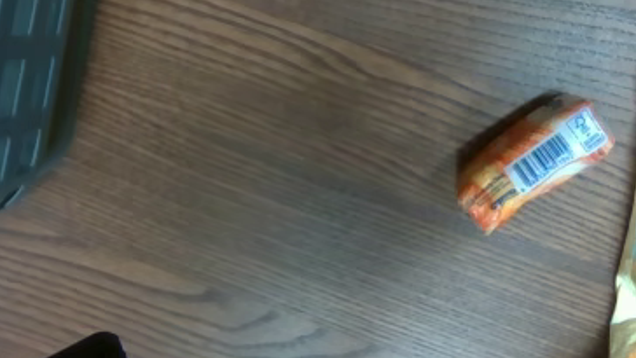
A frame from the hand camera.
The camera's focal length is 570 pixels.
Query: Tell me the distance between the spot at (539, 241) and the spot at (444, 151). Report lengths in mm. Just the number.
Result: 73
Query: How far do you reckon the spot at (182, 219) is from the spot at (124, 165), in mm? Just the number.
Result: 45
Query: What's the z-distance of the spot at (413, 130) from the camera, in mm? Just the number.
Result: 303
